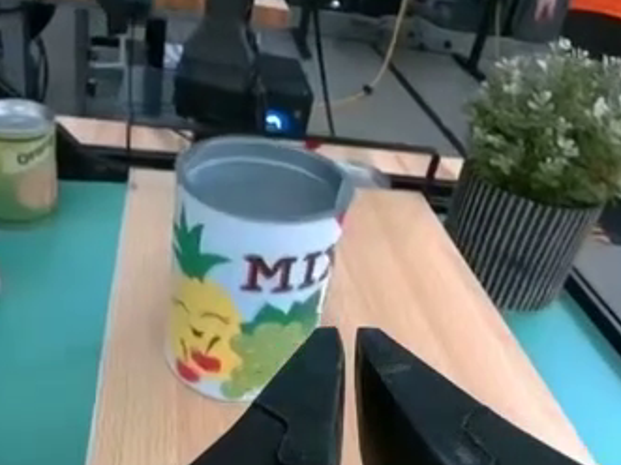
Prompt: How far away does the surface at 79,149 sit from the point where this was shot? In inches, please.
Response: 24.4 inches.

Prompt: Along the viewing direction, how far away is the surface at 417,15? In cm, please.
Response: 432.7 centimeters.

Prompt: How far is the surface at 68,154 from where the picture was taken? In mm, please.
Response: 619 millimeters.

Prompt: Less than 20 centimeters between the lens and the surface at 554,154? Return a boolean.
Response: False

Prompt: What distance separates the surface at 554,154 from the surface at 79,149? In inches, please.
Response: 17.7 inches.

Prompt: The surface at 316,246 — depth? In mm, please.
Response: 202 millimeters.

